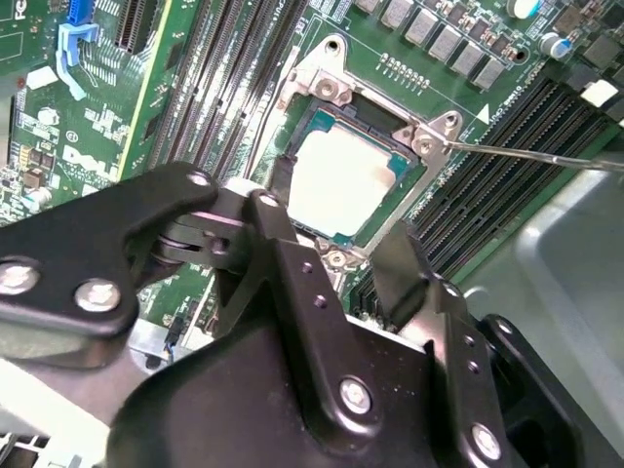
depth from camera for the spot at [246, 193]
A rough figure will do.
approx. 119mm
depth from camera for the spot at [185, 260]
A rough figure will do.
approx. 104mm
depth from camera for the spot at [448, 99]
A rough figure will do.
approx. 153mm
depth from camera for the spot at [158, 305]
A rough figure will do.
approx. 230mm
depth from camera for the spot at [94, 20]
A rough figure will do.
approx. 142mm
